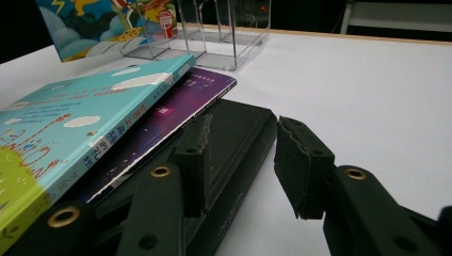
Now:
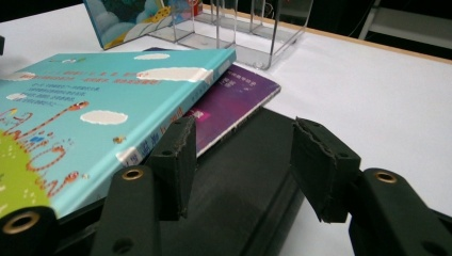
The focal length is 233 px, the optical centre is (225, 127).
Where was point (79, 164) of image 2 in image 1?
[60, 155]
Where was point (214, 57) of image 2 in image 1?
[175, 62]
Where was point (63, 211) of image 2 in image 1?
[46, 185]
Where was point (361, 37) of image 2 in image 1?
[342, 32]
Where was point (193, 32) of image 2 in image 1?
[169, 48]
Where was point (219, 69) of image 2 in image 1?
[178, 72]
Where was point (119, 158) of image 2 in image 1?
[91, 145]
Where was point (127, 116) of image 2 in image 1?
[99, 117]
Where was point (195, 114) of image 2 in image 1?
[161, 111]
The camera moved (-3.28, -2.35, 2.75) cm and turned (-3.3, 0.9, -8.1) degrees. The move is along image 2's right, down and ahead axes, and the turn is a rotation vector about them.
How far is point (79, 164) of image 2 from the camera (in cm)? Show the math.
Same point in image 1: (60, 155)
Lens distortion: small
With the camera's turn undone = (60, 155) rotated by (3.3, -0.9, 8.1) degrees = (53, 118)
Disparity in y = 118 - 164 = -46 px
Pixels from centre = 118 - 127 = -9 px
Depth = (focal length · move down - pixels from centre · move ahead) / disparity = (233 · (-2.35) - (-9) · 2.75) / (-46) = (-547.55 - (-24.75)) / (-46) = -522.8 / (-46) = 11.4 cm
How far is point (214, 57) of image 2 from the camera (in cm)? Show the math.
Same point in image 1: (175, 62)
Lens distortion: small
With the camera's turn undone = (175, 62) rotated by (3.3, -0.9, 8.1) degrees = (181, 40)
Disparity in x = 181 - 214 = -33 px
Pixels from centre = 181 - 225 = -44 px
Depth = (focal length · move right - pixels from centre · move ahead) / disparity = (233 · (-3.28) - (-44) · 2.75) / (-33) = (-764.24 - (-121)) / (-33) = -643.24 / (-33) = 19.5 cm
